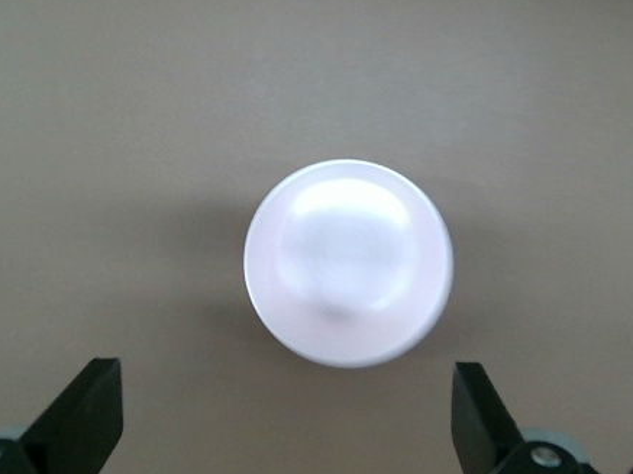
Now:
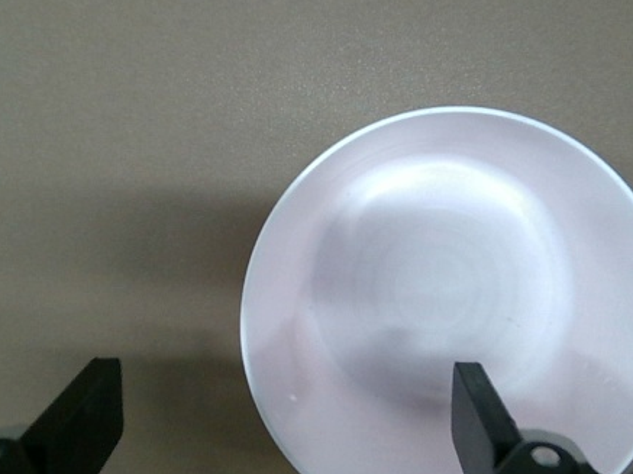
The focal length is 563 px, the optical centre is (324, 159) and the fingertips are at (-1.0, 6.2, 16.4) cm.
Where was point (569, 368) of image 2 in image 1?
[413, 292]
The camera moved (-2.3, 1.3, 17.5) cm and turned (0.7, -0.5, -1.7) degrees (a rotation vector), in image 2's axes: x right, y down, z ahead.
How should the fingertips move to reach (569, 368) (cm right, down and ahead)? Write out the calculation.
Same point in image 1: (413, 292)
Lens distortion: small
Without the rotation = (413, 292) rotated by (-0.7, 0.5, 1.7) degrees = (414, 302)
Disparity in x = 414 - 569 = -155 px
Pixels from centre = 414 - 324 = 90 px
Depth = (focal length * move right - pixels from centre * move ahead) / disparity = (563 * (-2.3) - 90 * 17.5) / (-155) = (-1294.9 - 1575) / (-155) = -2869.9 / (-155) = 18.5 cm
Right of the camera = (x - centre x) * depth / focal length = (569 - 324) * 18.5 / 563 = 8.1 cm
Down from the camera = (y - centre y) * depth / focal length = (368 - 159) * 18.5 / 563 = 6.9 cm
From the fingertips = (right, down, depth) - fingertips = (8.1, 6.9, 18.5) - (-1.0, 6.2, 16.4) = (9.1, 0.7, 2.1) cm
Would closing now pinch that exact spot? no
